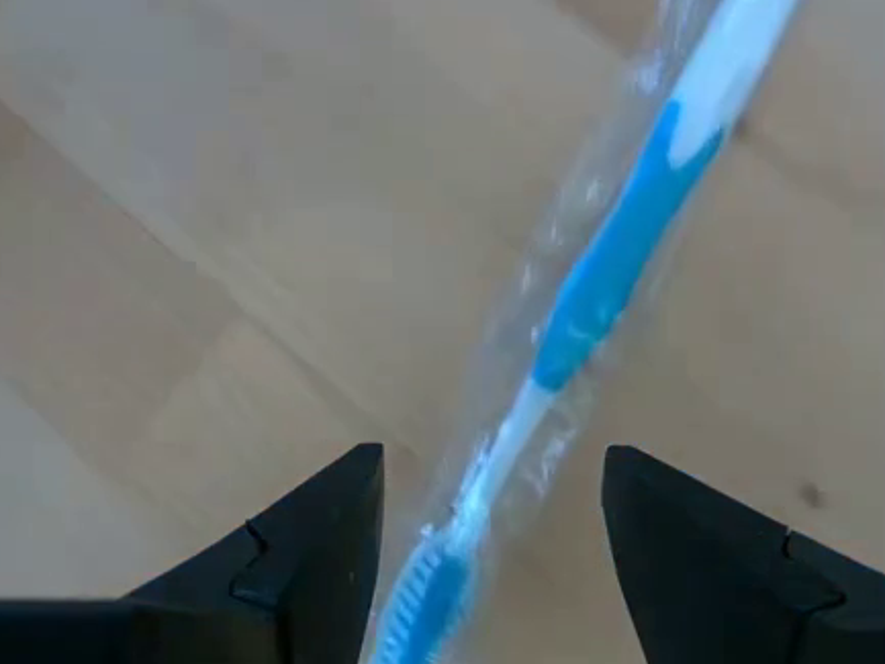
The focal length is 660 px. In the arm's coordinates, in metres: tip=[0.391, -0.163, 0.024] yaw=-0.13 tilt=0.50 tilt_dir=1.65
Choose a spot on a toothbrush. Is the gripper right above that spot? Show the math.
Toothbrush: at (428, 605)
Where the gripper would land: (495, 470)
Offset right in the picture ≈ -0.013 m
Offset up in the picture ≈ -0.026 m
Picture right, in the arm's axes = (cos(yaw), sin(yaw)) = (cos(-0.13), sin(-0.13)) = (0.992, -0.130)
Picture up, in the arm's axes = (-sin(yaw), cos(yaw)) = (0.130, 0.992)
Move = offset right * picture right + offset up * picture up = -0.013 * (0.992, -0.130) + (-0.026) * (0.130, 0.992) = (-0.016, -0.024) m
Target = tip + move = (0.391, -0.163) + (-0.016, -0.024) = (0.375, -0.187) m
Distance to move = sqrt((-0.016)^2 + (-0.024)^2) = 0.029 m
Lined up (within 0.02 m)? 0.029 >= 0.02, so no
